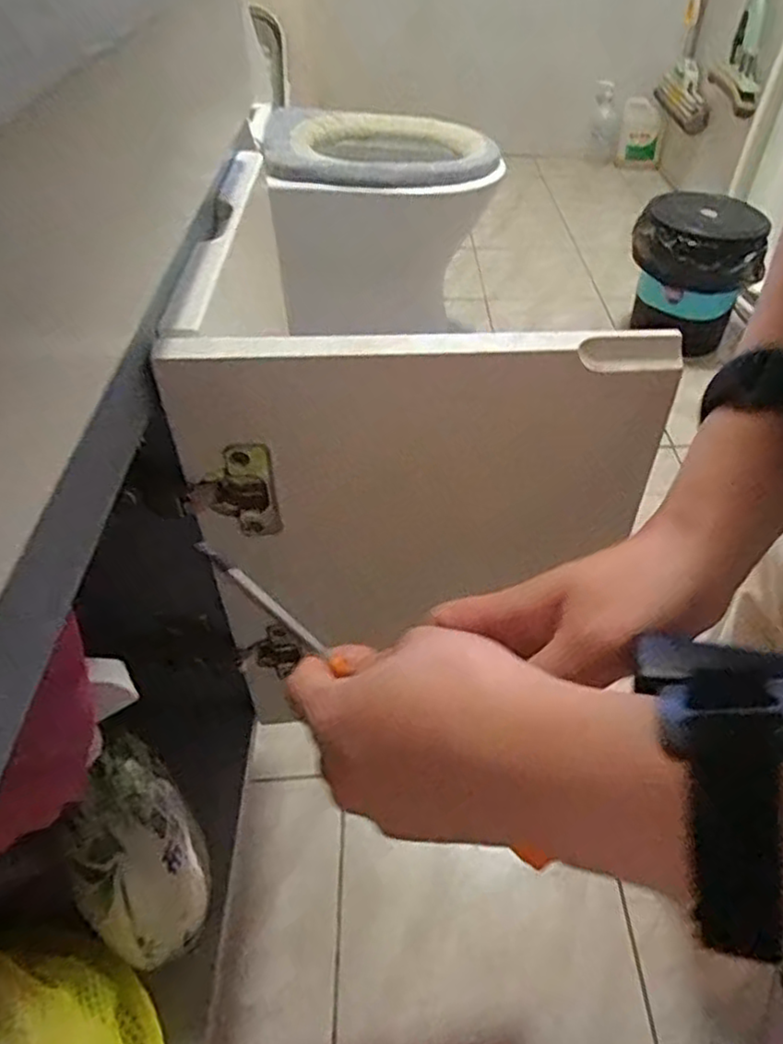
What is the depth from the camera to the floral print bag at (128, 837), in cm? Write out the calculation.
Edge pixels: (92, 767), (190, 946)
True size parallel to the image plane ≈ 10.5 cm
Size in the image = √((190 − 92)² + (946 − 767)²) = 204 px
Focal length ≈ 680 px
Depth = focal length × true size / size in the image = 680 × 10.5 / 204 = 35.0 cm
